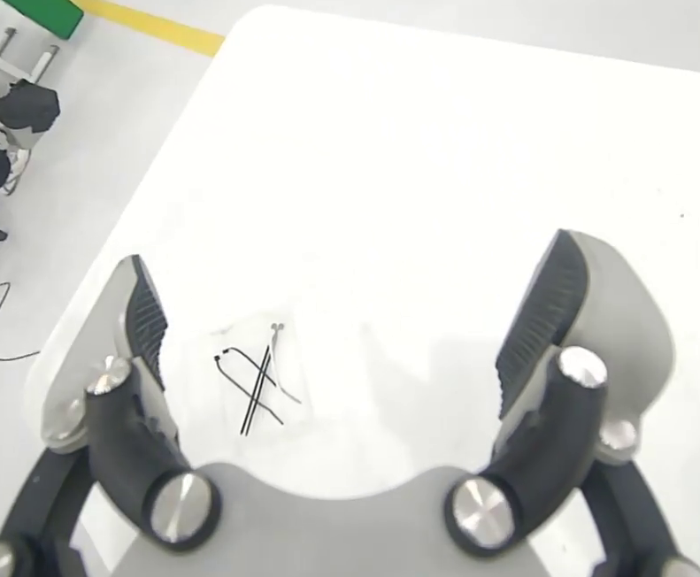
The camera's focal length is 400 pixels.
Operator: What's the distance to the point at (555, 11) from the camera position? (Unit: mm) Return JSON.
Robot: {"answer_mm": 987}
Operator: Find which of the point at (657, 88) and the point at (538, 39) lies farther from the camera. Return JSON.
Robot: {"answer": "point at (538, 39)"}
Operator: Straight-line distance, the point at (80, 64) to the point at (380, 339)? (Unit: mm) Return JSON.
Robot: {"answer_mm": 2428}
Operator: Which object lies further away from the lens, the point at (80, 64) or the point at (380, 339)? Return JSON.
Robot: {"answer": "point at (80, 64)"}
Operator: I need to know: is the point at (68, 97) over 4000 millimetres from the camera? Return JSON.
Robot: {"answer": false}
